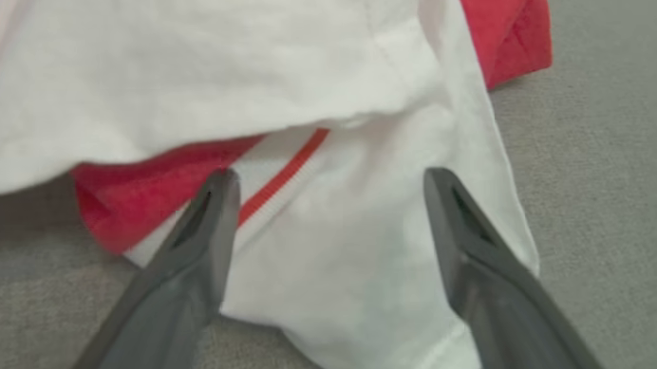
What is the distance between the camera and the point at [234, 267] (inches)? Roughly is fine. Maybe 5 in.
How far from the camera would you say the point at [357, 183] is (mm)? I'd estimate 118 mm.
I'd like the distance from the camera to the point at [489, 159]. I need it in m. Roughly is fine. Depth: 0.14 m.
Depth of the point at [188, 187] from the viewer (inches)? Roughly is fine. 4 in, roughly.
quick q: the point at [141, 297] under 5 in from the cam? Yes.
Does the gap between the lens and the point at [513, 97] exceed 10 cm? Yes.
